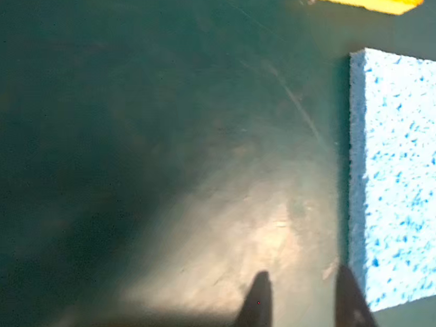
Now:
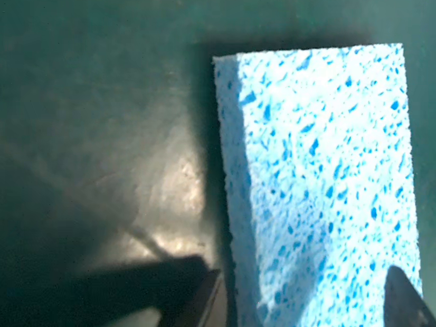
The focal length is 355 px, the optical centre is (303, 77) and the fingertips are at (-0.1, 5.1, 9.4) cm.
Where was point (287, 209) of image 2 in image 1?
[382, 132]
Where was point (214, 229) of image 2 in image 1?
[342, 139]
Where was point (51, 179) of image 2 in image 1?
[285, 87]
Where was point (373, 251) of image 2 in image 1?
[432, 183]
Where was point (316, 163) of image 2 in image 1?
[400, 116]
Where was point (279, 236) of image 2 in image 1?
[377, 144]
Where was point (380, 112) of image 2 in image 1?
out of view
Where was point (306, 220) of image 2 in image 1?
[392, 144]
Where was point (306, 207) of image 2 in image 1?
[392, 136]
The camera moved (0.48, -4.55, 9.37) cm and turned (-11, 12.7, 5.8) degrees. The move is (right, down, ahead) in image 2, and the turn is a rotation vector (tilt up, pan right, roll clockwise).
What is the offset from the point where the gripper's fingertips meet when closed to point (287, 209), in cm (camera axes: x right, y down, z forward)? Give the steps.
Same point in image 1: (382, 132)
Lens distortion: small
Without the rotation = (382, 132) rotated by (11, -12.7, -5.8) degrees = (303, 59)
Parallax in y = 59 − 209 = -150 px
Pixels from centre = 59 − 77 = -18 px
Depth = (focal length × move down − pixels from centre × move ahead) / parallax = (355 × (-4.55) − (-18) × 9.37) / (-150) = (-1615.25 − (-168.66)) / (-150) = -1446.59 / (-150) = 9.6 cm
Right of the camera ≈ -0.4 cm
Down from the camera ≈ 3.3 cm
From the fingertips = (right, down, depth) − fingertips = (-0.4, 3.3, 9.6) − (-0.1, 5.1, 9.4) = (-0.3, -1.8, 0.2) cm
Between the fingers? maybe
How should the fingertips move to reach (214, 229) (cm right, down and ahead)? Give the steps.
Same point in image 1: (342, 139)
Lens distortion: small
Without the rotation = (342, 139) rotated by (11, -12.7, -5.8) degrees = (265, 70)
Parallax in y = 70 − 229 = -159 px
Pixels from centre = 70 − 77 = -7 px
Depth = (focal length × move down − pixels from centre × move ahead) / parallax = (355 × (-4.55) − (-7) × 9.37) / (-159) = (-1615.25 − (-65.59)) / (-159) = -1549.66 / (-159) = 9.7 cm
Right of the camera ≈ -2.5 cm
Down from the camera ≈ 3.9 cm
From the fingertips = (right, down, depth) − fingertips = (-2.5, 3.9, 9.7) − (-0.1, 5.1, 9.4) = (-2.4, -1.2, 0.3) cm
Between the fingers? maybe
